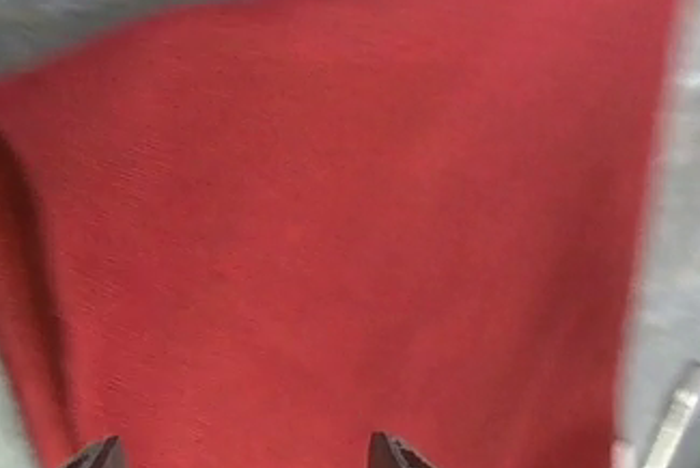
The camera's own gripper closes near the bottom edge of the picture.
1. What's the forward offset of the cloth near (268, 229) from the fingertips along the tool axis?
Around 9.5 centimetres forward.
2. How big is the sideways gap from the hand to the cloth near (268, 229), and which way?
Something like 0.6 centimetres to the right.
